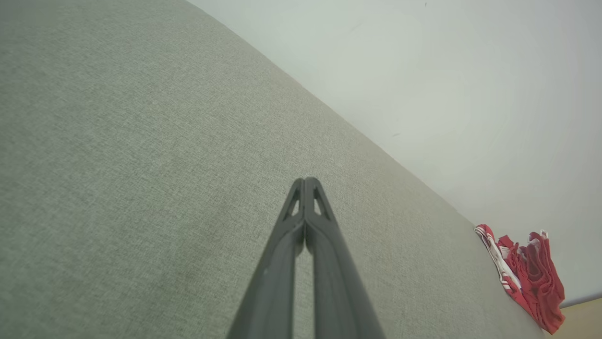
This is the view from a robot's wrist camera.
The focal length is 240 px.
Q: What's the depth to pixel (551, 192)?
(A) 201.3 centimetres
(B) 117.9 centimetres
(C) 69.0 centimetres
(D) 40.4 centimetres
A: C
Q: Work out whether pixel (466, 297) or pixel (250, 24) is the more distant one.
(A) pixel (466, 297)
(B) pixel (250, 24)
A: B
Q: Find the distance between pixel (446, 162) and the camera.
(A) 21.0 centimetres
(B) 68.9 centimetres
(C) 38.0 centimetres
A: B
